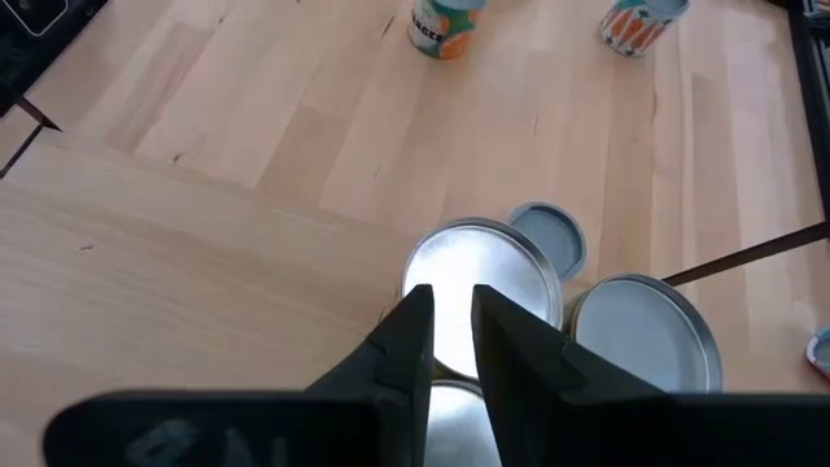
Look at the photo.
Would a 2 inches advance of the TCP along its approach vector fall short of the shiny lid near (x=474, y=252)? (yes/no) Yes.
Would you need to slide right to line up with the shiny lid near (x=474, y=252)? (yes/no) Yes.
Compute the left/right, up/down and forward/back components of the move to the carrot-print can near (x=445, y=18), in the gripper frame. Right 0.7 inches, up 4.0 inches, forward 12.4 inches.
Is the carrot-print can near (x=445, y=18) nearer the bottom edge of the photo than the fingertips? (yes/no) No.
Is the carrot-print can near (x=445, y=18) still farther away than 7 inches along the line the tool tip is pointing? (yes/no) Yes.
